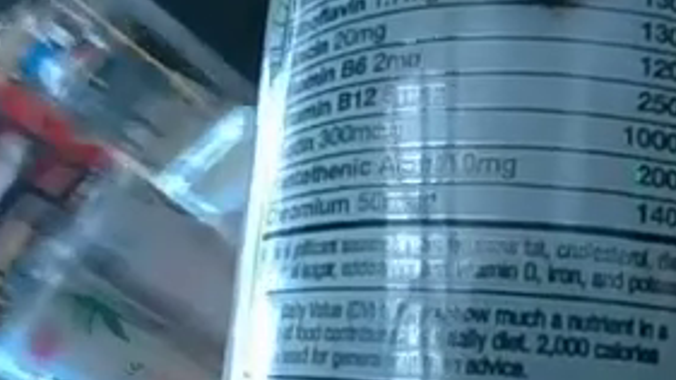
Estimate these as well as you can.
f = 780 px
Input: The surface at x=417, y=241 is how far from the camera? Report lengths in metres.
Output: About 0.055 metres from the camera.
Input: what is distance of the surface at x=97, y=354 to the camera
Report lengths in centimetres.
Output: Around 36.4 centimetres.
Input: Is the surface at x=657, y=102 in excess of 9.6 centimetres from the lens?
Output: Nope.
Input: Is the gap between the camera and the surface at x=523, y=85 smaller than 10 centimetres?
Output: Yep.
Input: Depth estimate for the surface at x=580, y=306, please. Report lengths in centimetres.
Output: The depth is 5.3 centimetres.
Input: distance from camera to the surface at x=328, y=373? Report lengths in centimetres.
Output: Depth: 5.4 centimetres.
